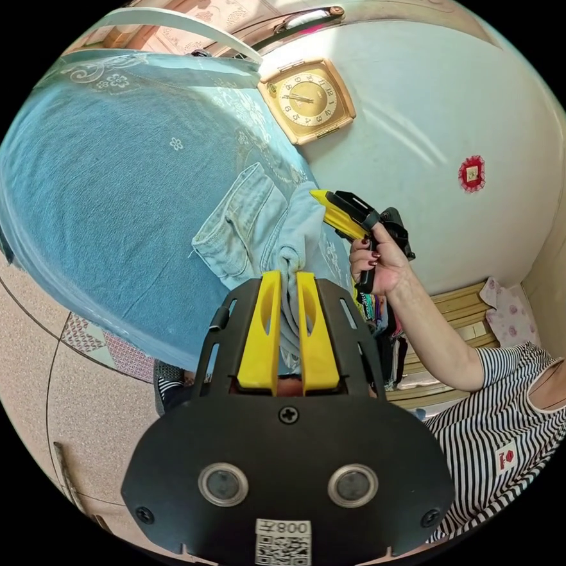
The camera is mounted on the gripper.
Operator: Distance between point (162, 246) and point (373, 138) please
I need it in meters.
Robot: 1.260 meters
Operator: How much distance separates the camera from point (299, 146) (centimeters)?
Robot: 90.5 centimeters
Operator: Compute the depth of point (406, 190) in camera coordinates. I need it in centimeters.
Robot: 102.3 centimeters
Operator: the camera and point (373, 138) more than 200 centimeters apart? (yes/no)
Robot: No
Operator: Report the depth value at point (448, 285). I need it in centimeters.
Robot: 171.4 centimeters
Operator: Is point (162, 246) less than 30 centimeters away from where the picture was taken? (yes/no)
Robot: Yes
